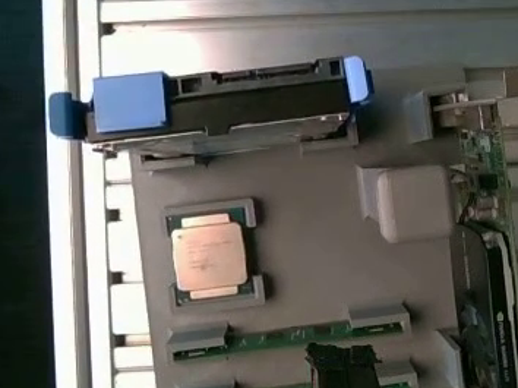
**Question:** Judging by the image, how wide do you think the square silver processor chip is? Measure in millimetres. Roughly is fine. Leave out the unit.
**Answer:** 42

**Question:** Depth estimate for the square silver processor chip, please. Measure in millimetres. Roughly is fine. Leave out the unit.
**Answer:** 346

